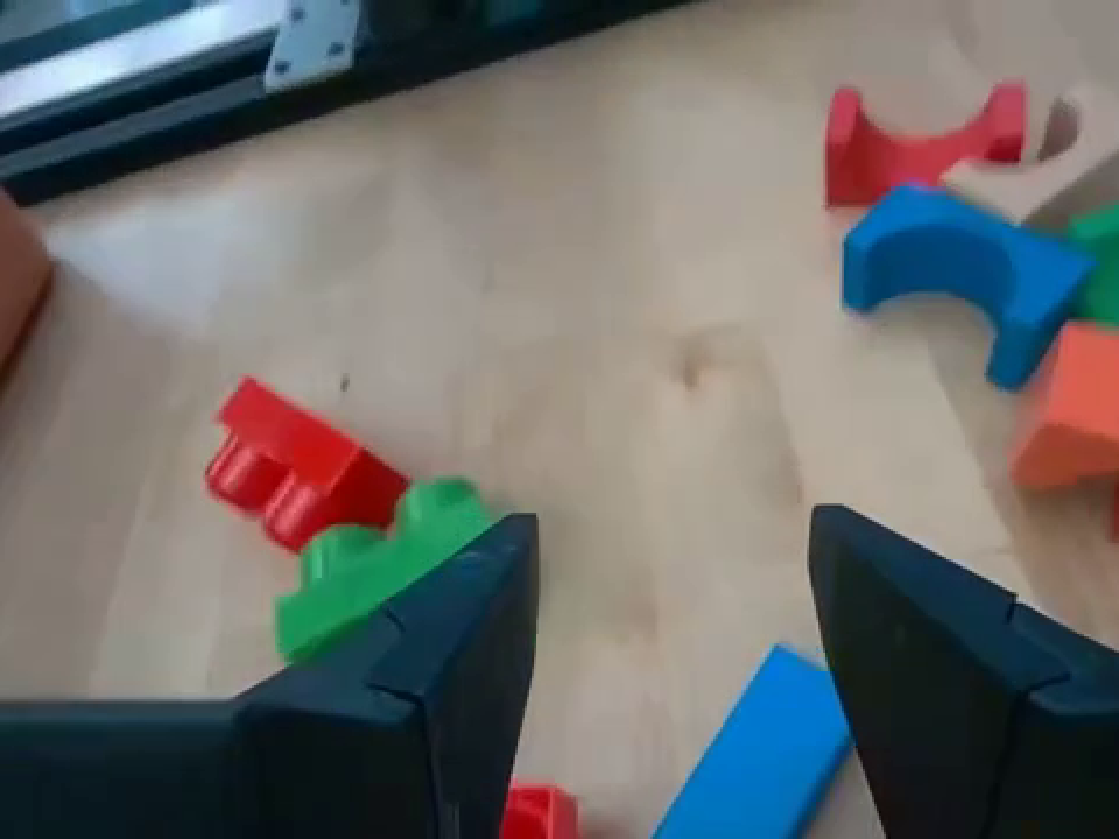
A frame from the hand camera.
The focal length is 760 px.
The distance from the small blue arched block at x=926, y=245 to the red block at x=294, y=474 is 20.1 centimetres.
